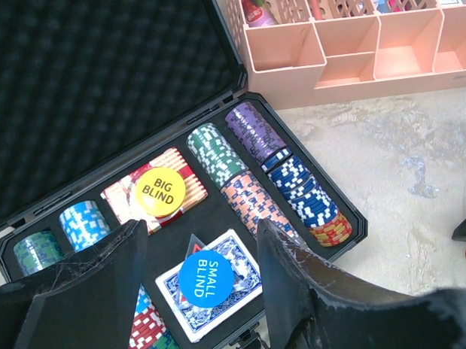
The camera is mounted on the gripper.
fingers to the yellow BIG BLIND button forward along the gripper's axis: 0.123 m
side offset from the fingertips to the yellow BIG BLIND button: Left: 0.049 m
